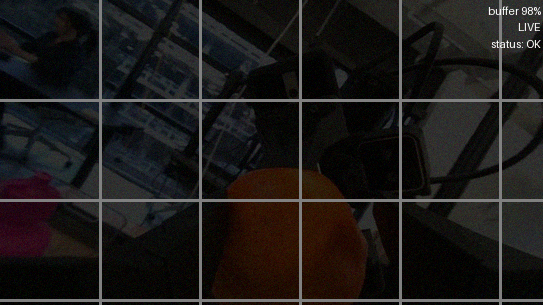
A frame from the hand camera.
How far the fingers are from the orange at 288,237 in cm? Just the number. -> 1.9
